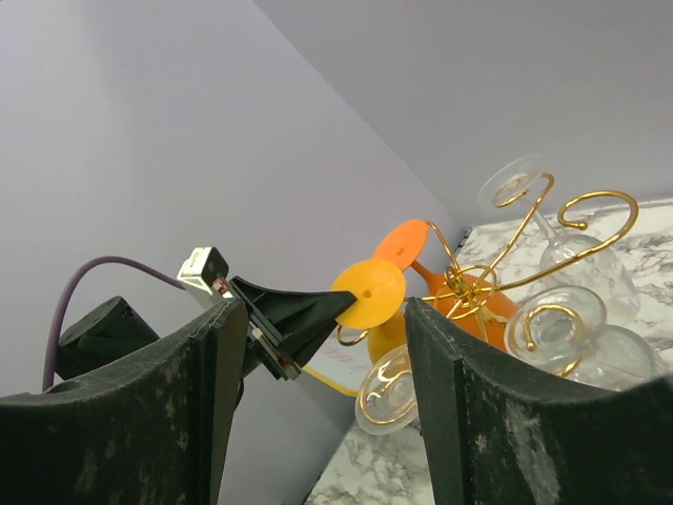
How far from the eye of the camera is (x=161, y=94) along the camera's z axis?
2.337 ft

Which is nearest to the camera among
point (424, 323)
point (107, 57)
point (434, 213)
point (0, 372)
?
point (424, 323)

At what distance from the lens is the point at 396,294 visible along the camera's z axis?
35.9cm

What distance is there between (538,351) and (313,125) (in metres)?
0.73

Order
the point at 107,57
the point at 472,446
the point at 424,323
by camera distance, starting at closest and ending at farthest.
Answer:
the point at 472,446, the point at 424,323, the point at 107,57

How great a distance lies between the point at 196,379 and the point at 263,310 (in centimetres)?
28.7

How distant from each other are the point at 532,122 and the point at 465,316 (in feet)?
1.65

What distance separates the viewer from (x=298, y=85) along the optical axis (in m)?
0.84

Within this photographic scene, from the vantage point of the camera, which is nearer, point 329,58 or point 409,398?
point 409,398

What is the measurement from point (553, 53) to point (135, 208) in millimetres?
683

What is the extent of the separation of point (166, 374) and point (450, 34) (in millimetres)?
688

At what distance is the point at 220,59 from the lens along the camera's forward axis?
76.4cm

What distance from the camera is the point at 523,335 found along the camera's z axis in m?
0.23

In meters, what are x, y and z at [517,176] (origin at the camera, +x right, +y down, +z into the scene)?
(0.160, -0.071, 0.368)

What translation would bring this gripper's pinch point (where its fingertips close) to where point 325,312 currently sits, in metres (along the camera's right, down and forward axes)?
(-0.007, 0.032, 0.219)

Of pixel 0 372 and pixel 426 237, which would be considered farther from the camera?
pixel 0 372

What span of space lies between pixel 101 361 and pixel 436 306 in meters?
0.27

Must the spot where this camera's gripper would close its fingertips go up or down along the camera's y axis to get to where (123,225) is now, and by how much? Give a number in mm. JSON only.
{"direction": "up", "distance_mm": 69}

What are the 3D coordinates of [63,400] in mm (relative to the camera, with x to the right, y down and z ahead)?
(-41, 21, 60)

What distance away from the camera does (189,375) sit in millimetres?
94

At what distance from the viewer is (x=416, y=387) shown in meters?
0.12

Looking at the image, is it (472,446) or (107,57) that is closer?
(472,446)

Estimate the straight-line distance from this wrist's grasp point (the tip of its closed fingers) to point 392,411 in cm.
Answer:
14.8

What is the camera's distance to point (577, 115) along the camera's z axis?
624 mm

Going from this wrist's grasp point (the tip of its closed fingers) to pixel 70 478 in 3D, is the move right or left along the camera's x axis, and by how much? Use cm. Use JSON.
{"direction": "left", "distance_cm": 3.2}

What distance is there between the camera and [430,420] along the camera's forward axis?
105 millimetres

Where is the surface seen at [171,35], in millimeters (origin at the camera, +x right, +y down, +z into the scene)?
(-298, -391, 723)
